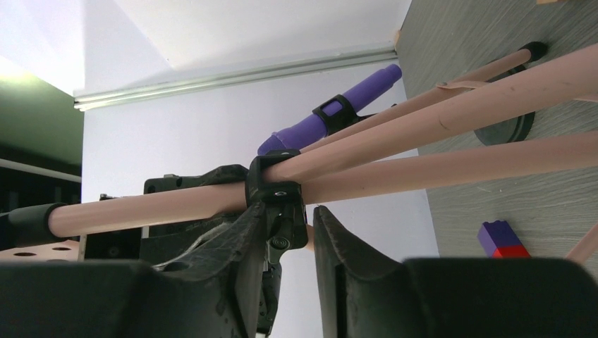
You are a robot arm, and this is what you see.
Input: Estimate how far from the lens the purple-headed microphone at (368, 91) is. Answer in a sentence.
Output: The distance from the camera to the purple-headed microphone at (368, 91) is 41.0 centimetres.
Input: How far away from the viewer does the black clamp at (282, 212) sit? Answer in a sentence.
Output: Seen from the camera, the black clamp at (282, 212) lies at a depth of 15.0 centimetres.
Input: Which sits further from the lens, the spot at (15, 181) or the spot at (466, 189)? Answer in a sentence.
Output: Of the pair the spot at (466, 189) and the spot at (15, 181), the one farther out is the spot at (15, 181).
